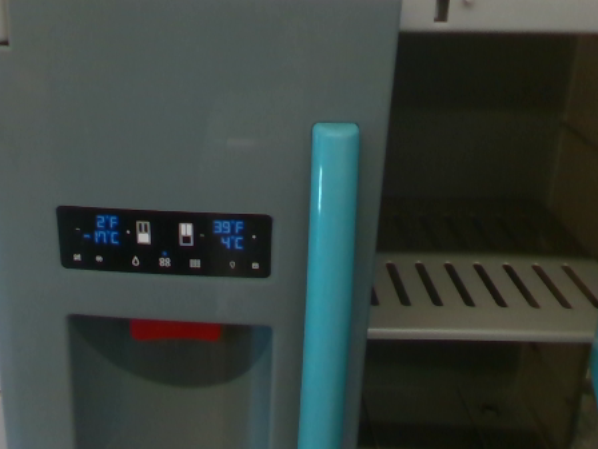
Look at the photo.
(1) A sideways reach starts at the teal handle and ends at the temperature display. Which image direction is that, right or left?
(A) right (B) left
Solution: B
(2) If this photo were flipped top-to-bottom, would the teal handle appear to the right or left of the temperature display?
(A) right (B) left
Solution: A
